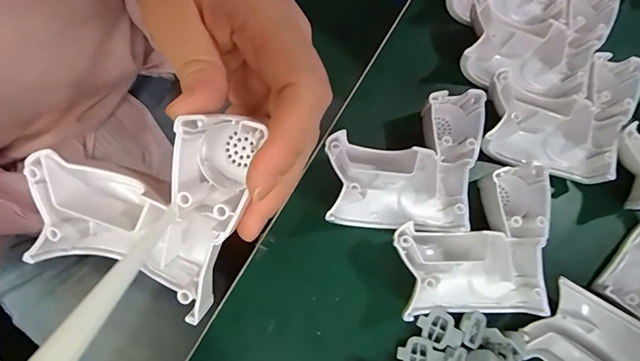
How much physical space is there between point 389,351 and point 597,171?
18.6 cm

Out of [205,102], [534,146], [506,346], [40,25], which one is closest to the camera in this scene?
[205,102]

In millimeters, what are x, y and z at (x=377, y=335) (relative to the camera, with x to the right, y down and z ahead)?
(36, 98, 244)

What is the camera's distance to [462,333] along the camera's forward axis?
0.785ft

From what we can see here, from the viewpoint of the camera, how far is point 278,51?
145mm

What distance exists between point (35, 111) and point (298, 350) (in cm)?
22.5

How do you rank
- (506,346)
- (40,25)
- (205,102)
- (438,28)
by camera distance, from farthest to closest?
(438,28) > (506,346) > (40,25) > (205,102)

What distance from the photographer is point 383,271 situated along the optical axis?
256 millimetres

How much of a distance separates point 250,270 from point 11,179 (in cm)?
18.1

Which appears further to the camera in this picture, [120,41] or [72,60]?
[120,41]

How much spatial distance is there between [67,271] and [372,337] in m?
0.323

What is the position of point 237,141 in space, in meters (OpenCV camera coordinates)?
(-0.039, -0.018, 0.183)

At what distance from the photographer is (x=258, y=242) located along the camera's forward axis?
0.831 ft

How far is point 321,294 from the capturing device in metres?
0.248

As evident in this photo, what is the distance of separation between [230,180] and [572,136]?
23.8 centimetres

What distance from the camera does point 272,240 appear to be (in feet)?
0.833

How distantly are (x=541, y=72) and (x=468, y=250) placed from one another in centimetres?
14.6

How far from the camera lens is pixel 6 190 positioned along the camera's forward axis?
26.3 centimetres

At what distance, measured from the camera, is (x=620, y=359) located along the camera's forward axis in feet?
0.733

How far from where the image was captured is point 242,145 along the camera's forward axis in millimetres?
183

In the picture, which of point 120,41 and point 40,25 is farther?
point 120,41

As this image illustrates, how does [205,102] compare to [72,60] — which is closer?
[205,102]

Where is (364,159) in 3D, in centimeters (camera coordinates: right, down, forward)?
(3.0, -1.4, 26.1)
